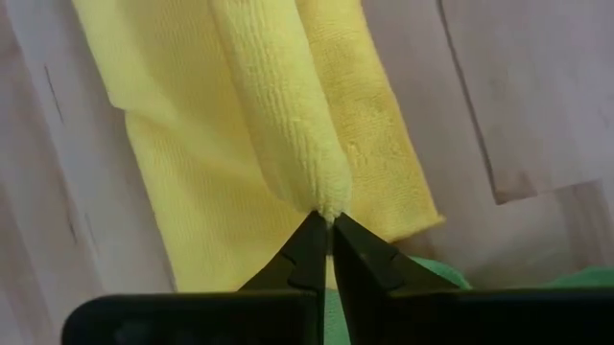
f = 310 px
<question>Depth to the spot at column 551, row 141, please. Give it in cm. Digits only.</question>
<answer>14.3</answer>
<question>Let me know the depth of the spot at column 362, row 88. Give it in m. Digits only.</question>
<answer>0.146</answer>
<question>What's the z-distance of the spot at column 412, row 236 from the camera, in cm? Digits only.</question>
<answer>15.7</answer>
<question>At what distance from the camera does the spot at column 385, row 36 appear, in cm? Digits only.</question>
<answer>14.9</answer>
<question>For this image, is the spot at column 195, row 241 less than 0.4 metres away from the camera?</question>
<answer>Yes</answer>
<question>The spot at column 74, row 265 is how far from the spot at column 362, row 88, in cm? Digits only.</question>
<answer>20.2</answer>
